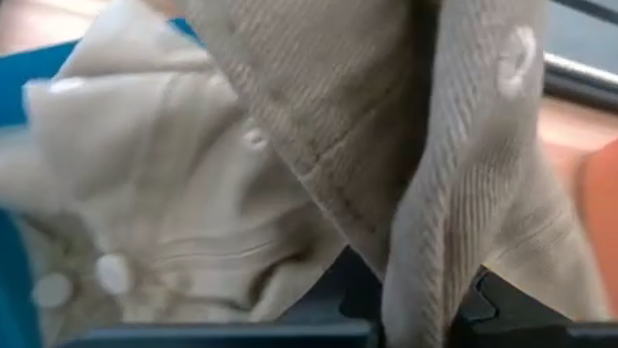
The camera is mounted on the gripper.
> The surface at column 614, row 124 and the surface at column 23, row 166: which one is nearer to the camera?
surface at column 23, row 166
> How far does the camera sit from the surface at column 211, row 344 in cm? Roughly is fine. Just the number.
4
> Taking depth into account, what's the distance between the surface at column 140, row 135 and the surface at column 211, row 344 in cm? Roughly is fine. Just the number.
13
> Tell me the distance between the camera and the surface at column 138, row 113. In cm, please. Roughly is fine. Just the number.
15
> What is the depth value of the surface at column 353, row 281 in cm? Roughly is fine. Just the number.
7
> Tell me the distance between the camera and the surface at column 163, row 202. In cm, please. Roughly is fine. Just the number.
16
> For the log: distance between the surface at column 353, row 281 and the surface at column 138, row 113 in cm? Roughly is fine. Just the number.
10
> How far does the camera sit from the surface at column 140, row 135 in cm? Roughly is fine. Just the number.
15
